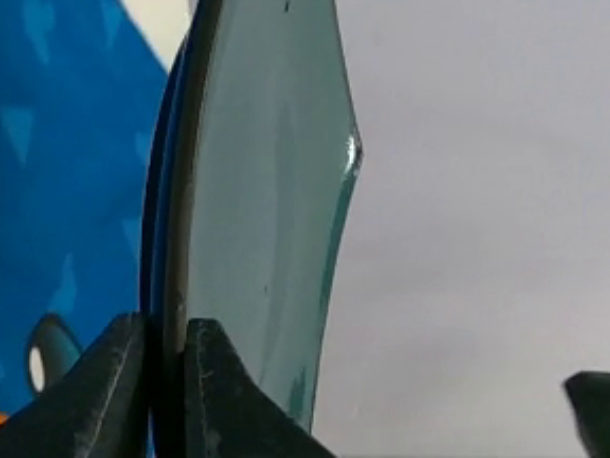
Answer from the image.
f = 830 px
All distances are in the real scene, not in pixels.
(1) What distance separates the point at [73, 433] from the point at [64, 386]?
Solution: roughly 16 mm
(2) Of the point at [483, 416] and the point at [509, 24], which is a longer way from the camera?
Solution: The point at [483, 416].
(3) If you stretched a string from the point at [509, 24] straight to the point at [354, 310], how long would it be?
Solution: Straight line: 291 mm.
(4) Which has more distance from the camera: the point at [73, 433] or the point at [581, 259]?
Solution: That would be the point at [581, 259].
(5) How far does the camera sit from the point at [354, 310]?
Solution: Maybe 805 mm.
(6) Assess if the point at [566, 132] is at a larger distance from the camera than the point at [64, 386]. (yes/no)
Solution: Yes.
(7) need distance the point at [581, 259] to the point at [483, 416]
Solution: About 179 mm, straight-line.
